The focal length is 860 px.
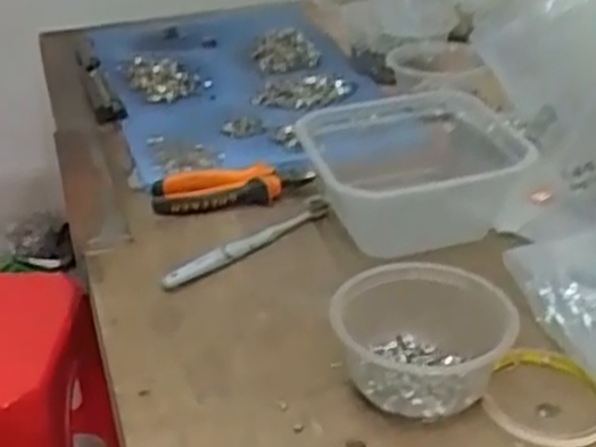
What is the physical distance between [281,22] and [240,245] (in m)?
0.531

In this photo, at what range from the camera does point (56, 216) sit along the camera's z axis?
1566 mm

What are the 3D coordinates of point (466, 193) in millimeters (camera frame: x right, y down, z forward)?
(135, -24, 699)

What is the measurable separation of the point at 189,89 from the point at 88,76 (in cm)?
13.3

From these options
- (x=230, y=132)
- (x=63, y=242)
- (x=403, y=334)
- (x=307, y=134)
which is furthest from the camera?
(x=63, y=242)

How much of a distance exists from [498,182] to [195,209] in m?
0.262

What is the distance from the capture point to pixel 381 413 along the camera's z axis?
1.815 feet

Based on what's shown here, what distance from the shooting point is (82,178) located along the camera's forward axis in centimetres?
92.7

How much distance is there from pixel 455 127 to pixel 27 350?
1.932 feet

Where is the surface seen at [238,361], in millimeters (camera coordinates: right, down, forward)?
(-42, 96, 595)

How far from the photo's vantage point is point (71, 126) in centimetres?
100.1

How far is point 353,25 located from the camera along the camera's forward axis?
3.592ft

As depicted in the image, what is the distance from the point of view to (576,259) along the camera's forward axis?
25.44 inches

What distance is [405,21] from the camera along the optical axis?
1072 millimetres

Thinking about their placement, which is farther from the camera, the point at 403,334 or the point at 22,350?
the point at 22,350

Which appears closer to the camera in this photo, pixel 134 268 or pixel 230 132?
pixel 134 268

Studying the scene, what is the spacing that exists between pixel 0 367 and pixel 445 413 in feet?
2.262

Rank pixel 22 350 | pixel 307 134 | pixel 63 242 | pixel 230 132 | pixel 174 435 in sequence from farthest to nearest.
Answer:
pixel 63 242
pixel 22 350
pixel 230 132
pixel 307 134
pixel 174 435

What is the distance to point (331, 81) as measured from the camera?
3.206 feet

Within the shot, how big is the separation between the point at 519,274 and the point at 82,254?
1.180 ft

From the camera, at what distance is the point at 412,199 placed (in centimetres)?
68.2

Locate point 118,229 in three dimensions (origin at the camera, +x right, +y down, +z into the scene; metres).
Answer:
(-0.155, 0.005, 0.736)
